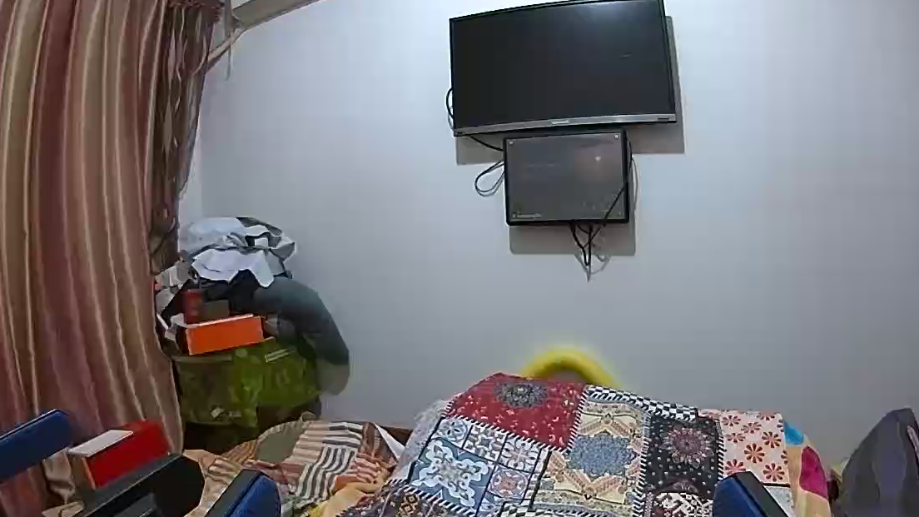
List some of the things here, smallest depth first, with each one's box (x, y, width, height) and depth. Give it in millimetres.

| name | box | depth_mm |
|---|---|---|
| small black monitor | [504, 131, 126, 94] | 1489 |
| orange box | [177, 315, 88, 40] | 1549 |
| yellow round object | [521, 348, 95, 39] | 1716 |

